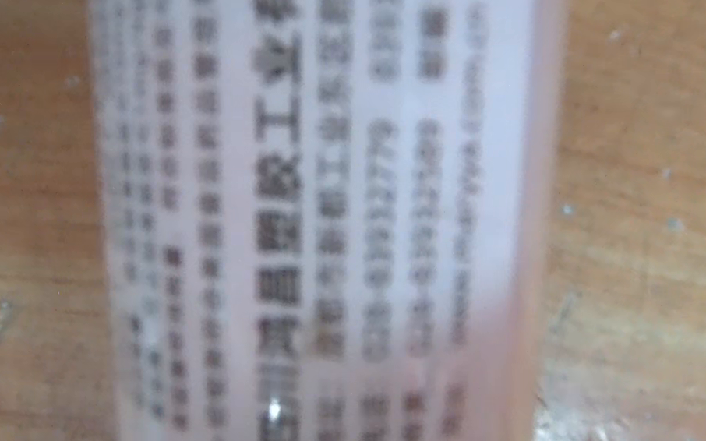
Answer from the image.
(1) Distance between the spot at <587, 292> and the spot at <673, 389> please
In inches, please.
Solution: 1.0 inches
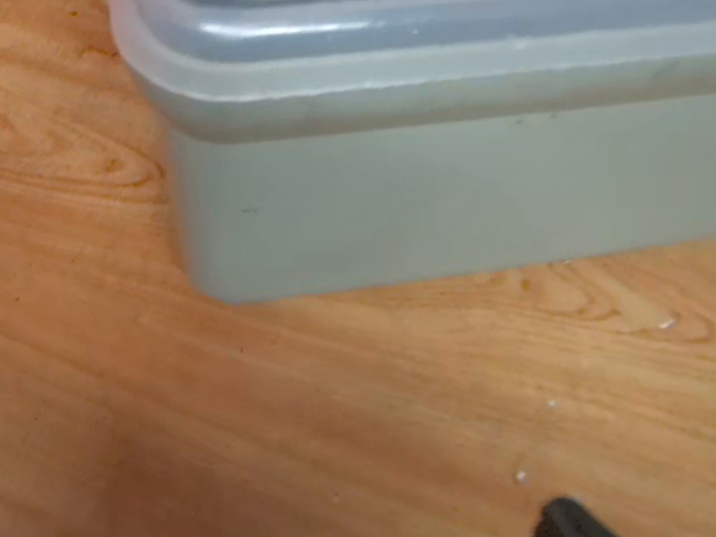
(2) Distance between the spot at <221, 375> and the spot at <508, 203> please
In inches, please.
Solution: 3.7 inches
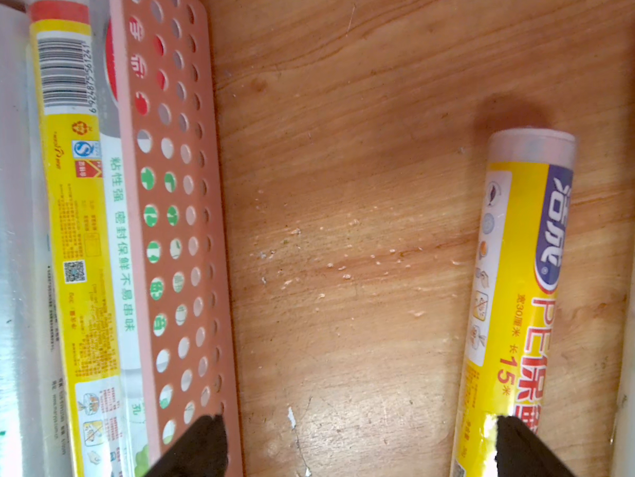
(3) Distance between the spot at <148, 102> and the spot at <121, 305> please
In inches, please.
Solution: 3.7 inches
